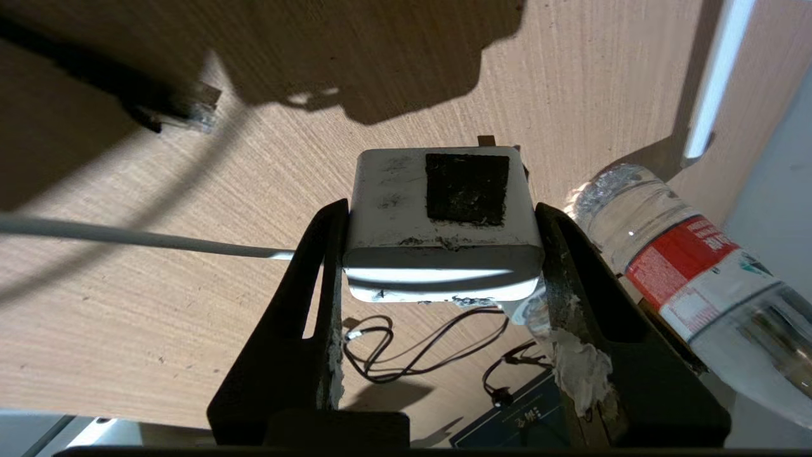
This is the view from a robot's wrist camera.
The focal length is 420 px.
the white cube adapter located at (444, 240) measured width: 5.4 centimetres
